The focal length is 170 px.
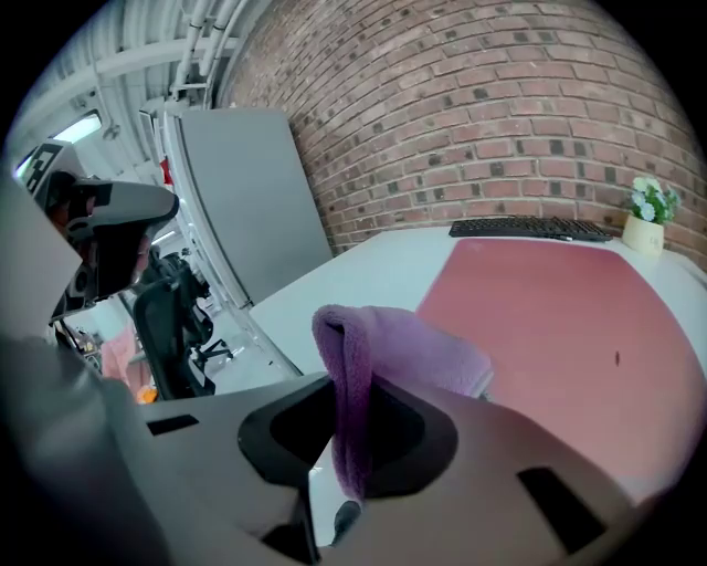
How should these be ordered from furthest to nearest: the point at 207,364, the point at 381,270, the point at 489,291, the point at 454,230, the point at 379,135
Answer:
the point at 207,364
the point at 379,135
the point at 454,230
the point at 381,270
the point at 489,291

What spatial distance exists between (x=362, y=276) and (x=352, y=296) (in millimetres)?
74

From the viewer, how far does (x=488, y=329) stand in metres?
0.138

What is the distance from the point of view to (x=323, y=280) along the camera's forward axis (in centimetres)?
39.5

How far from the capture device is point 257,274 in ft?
2.034

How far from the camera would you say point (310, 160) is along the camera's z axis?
0.723 meters

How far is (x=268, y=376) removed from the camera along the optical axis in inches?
47.74

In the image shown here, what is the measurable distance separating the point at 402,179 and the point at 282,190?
0.509 metres

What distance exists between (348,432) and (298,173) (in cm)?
92.1

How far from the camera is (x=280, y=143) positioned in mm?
582

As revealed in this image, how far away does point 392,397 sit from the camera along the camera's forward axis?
72 mm

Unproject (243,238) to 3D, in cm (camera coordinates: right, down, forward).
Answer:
(-42.3, -19.6, 55.7)

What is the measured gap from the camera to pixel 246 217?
1.815 ft

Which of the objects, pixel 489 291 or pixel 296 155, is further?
pixel 296 155

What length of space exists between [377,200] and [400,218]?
4.91 inches

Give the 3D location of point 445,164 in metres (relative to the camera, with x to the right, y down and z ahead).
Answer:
(0.291, -0.397, 0.417)

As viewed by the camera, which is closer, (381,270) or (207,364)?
(381,270)
